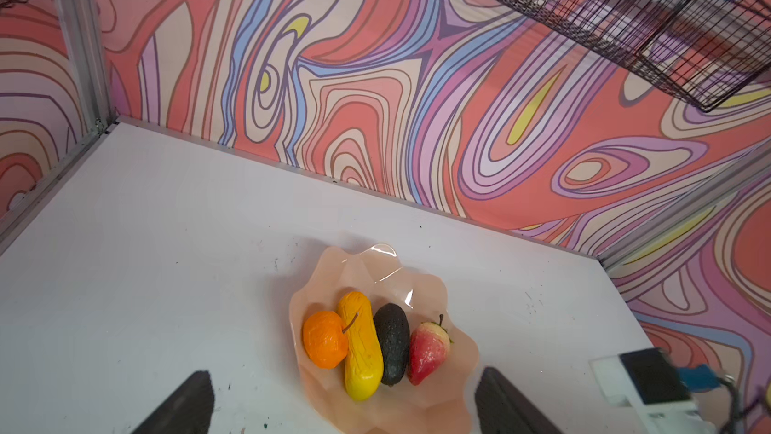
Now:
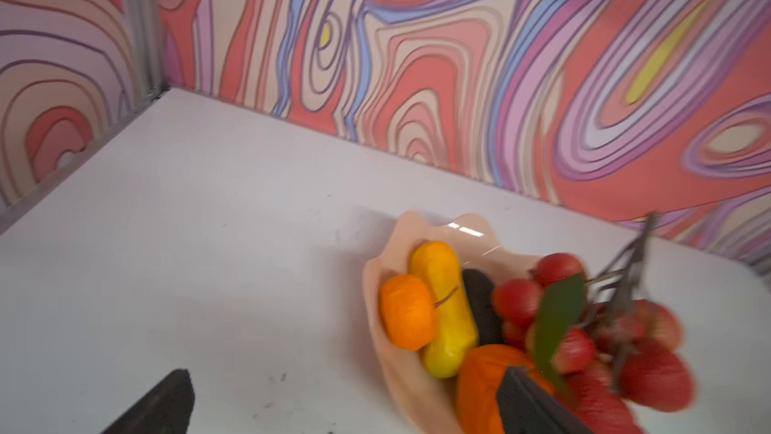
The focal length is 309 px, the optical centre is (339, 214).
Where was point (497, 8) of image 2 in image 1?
[406, 71]
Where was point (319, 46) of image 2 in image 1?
[259, 90]
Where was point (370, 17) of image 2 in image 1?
[303, 70]
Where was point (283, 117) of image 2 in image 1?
[229, 146]
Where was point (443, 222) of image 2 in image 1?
[362, 247]
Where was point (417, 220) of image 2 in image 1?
[336, 255]
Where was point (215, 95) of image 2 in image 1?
[162, 125]
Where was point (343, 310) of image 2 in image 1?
[278, 328]
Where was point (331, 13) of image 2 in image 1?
[269, 65]
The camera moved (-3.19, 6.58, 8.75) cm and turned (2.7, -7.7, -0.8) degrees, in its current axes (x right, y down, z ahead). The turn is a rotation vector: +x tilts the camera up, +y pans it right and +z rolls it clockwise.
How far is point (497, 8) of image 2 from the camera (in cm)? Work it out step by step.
In image 1: (406, 71)
Lens distortion: small, but non-square pixels can throw off triangulation
Depth ≈ 43.9 cm
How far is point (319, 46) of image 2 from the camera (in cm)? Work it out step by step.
In image 1: (259, 90)
Lens distortion: small, but non-square pixels can throw off triangulation
Depth ≈ 49.0 cm
